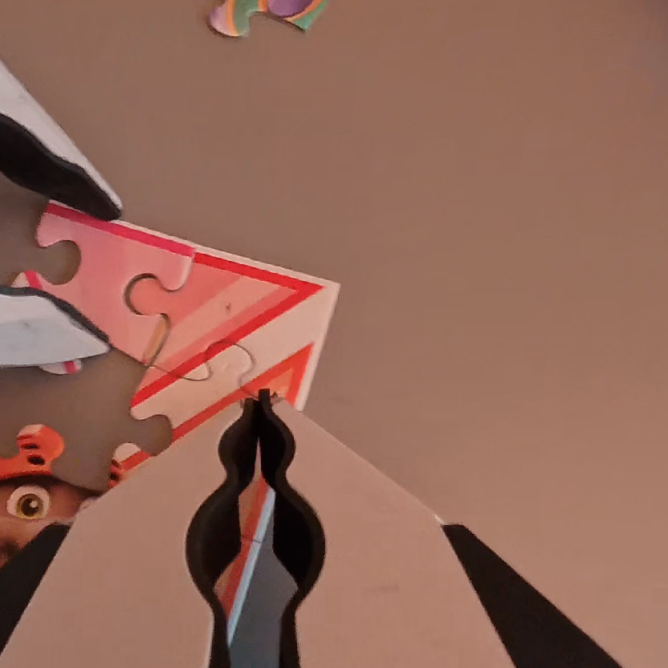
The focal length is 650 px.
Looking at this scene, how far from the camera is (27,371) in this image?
0.507 feet

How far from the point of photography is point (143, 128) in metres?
0.18

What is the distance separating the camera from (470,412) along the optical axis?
15.9 centimetres

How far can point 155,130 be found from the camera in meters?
0.18

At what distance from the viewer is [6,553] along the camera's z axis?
13.9 cm

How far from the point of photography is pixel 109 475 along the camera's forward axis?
0.483ft

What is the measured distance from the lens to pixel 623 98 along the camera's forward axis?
7.45 inches

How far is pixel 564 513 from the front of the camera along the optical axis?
15.2cm

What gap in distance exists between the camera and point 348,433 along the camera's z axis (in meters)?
0.15
